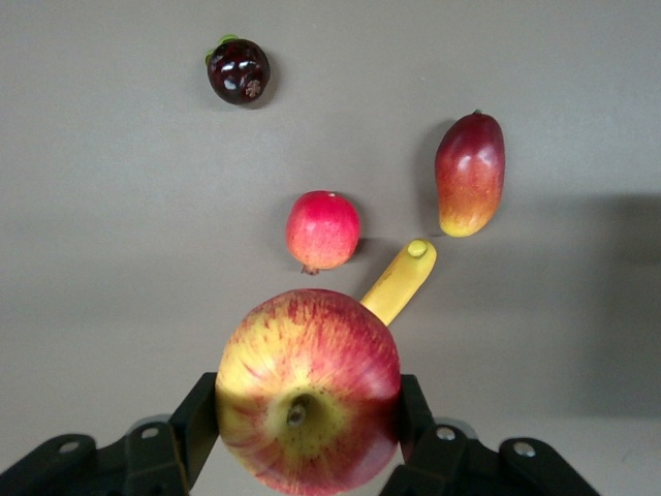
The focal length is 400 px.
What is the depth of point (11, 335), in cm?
49.2
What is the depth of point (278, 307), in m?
0.15
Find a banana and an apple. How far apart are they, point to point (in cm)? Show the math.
Banana: pixel (409, 269), depth ≈ 38.8 cm
Apple: pixel (308, 379), depth ≈ 13.3 cm
Offset across the image ≈ 8.6 cm
Depth offset = 38.8 − 13.3 = 25.5 cm
Straight-line distance = √(offset across the image² + depth offset²) = √(8.6² + 25.5²) = 26.9 cm
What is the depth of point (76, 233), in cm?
46.4
